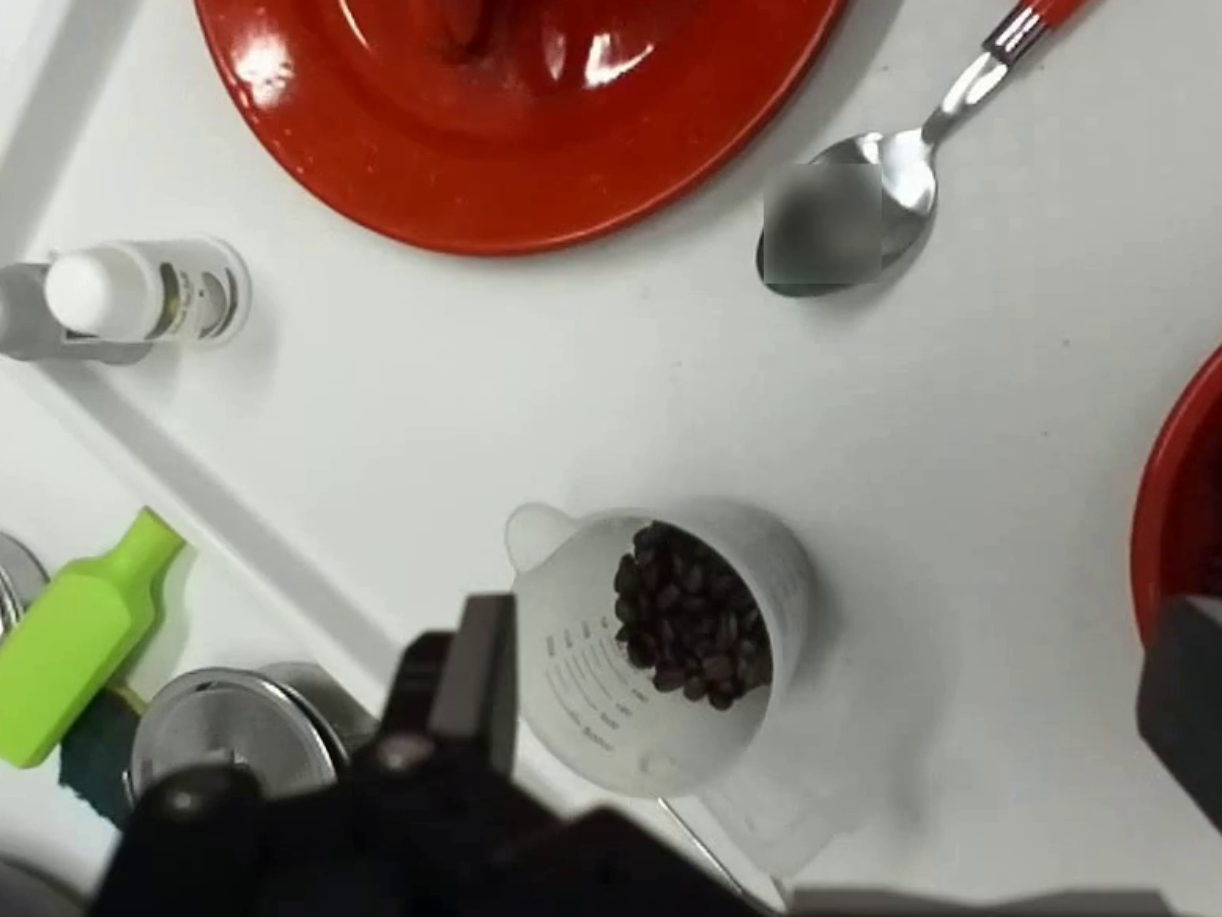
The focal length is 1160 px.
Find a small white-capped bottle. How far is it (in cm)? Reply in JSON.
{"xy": [189, 290], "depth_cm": 43.9}
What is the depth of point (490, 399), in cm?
43.0
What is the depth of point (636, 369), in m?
0.405
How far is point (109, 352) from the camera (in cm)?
47.7
